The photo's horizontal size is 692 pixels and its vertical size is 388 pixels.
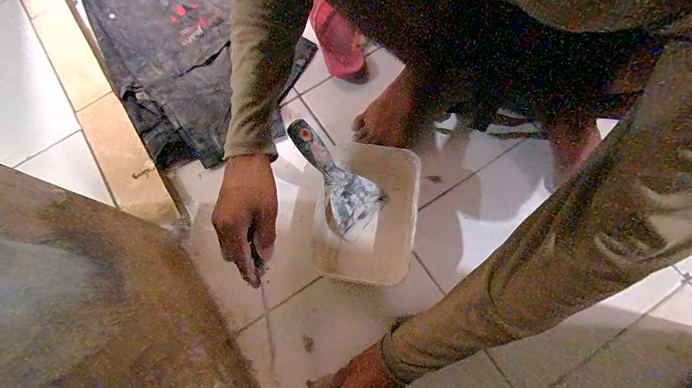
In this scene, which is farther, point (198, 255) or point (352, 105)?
point (352, 105)

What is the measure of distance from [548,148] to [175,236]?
0.610m

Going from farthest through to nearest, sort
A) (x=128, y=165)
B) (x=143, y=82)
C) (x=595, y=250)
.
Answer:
(x=143, y=82) → (x=128, y=165) → (x=595, y=250)

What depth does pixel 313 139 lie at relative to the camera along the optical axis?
0.431 m

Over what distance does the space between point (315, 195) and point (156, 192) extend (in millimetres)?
263

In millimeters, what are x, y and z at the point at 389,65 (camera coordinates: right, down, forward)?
(82, -241, 632)

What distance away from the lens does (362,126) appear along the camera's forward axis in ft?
1.902

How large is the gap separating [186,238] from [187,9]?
46.7 cm

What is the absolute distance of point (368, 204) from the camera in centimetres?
52.6

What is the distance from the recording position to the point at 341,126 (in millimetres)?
634

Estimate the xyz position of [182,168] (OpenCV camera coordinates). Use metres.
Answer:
(-0.281, -0.044, 0.579)

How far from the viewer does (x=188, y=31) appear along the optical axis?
2.176ft

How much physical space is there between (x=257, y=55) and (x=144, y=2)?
527 millimetres

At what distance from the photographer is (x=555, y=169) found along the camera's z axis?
1.743ft

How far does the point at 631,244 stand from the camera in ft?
0.821

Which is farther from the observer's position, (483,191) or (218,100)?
(218,100)

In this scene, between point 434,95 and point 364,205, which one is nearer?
point 364,205

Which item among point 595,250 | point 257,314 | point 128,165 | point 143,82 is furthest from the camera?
point 143,82

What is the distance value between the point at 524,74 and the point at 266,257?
497 mm

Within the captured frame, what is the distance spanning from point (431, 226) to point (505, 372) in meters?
0.227

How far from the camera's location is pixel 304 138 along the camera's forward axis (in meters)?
0.424

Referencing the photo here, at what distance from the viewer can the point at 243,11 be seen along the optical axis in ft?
1.201

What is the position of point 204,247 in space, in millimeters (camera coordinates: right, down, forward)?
(-224, 85, 530)
